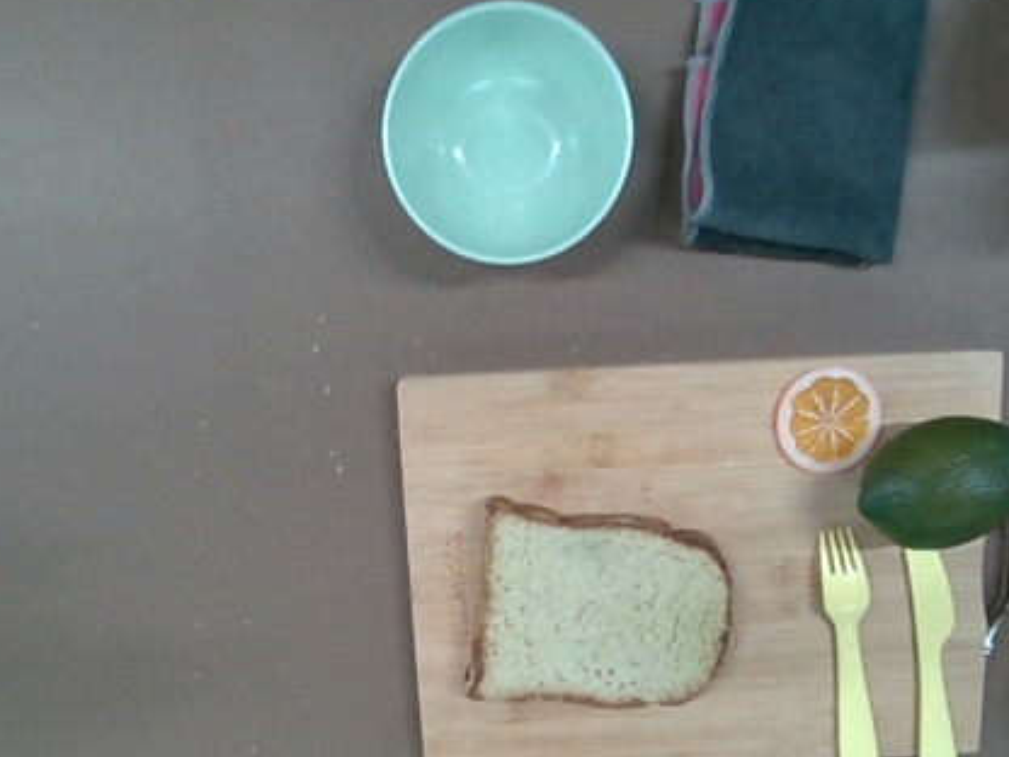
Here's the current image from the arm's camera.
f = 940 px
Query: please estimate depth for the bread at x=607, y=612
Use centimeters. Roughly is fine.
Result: ~52 cm
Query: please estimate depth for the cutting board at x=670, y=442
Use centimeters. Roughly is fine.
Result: ~52 cm
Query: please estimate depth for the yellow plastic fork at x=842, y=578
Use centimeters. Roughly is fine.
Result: ~52 cm
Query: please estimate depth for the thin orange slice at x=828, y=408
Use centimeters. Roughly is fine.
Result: ~51 cm
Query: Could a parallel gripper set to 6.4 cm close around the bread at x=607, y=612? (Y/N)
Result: N
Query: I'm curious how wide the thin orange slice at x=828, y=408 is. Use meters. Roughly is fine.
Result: ~0.06 m
